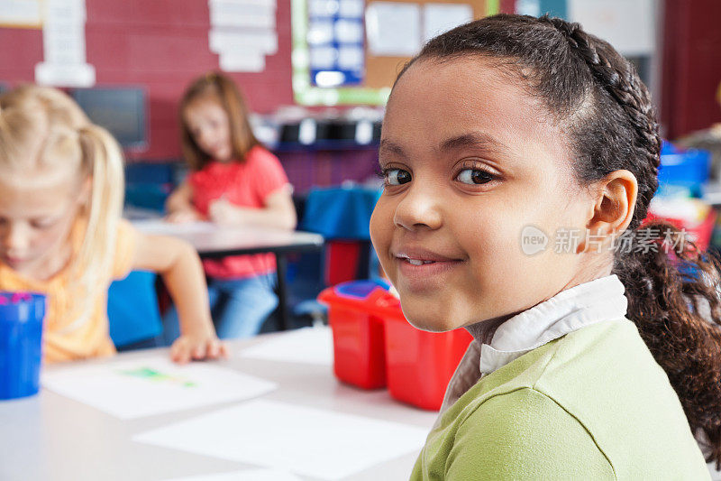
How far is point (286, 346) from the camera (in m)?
1.256
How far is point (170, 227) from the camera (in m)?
2.771
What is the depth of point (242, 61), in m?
5.340
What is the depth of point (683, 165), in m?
3.506
